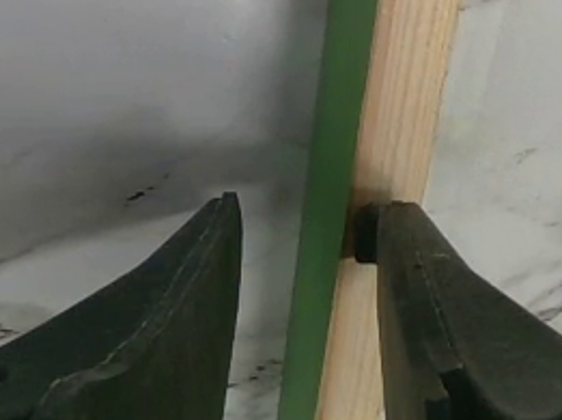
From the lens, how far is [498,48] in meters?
0.16

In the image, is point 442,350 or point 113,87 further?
point 113,87

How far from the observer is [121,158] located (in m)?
0.15

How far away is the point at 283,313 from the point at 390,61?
0.07m

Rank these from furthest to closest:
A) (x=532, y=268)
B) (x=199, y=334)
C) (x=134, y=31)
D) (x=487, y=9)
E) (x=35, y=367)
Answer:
(x=532, y=268), (x=487, y=9), (x=134, y=31), (x=199, y=334), (x=35, y=367)

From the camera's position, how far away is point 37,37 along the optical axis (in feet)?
0.43

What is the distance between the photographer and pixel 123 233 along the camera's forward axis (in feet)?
0.52

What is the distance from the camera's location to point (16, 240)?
15.0 centimetres

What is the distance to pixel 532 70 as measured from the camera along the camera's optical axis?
0.557 feet

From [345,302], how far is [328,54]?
48 mm

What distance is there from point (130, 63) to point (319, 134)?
0.124 feet

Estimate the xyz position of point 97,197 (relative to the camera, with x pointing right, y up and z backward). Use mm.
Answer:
(-32, 3, -151)

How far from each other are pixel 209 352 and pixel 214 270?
0.034 feet

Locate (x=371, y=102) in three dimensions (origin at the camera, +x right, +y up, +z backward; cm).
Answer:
(1.5, 1.8, -14.3)

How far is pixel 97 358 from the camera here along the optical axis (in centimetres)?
8.3

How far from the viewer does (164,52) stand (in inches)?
5.51

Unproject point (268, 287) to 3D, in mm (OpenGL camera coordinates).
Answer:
(-2, -16, -177)

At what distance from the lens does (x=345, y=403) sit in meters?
0.18

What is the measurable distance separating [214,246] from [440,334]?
41 mm

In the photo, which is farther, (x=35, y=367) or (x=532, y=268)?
(x=532, y=268)

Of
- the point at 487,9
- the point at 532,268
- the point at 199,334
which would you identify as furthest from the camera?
the point at 532,268

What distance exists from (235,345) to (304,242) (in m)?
0.03

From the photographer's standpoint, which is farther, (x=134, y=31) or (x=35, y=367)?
(x=134, y=31)
